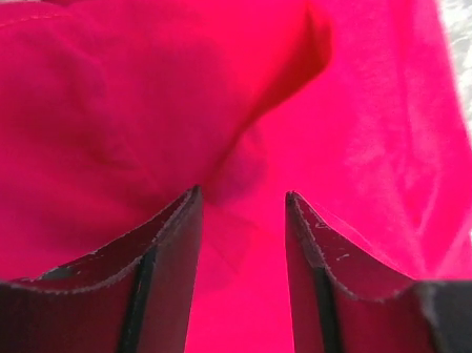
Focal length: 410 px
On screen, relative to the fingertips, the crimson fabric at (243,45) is higher.
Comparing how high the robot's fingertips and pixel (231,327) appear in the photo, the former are higher.
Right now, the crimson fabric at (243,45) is 6 centimeters from the gripper tips.
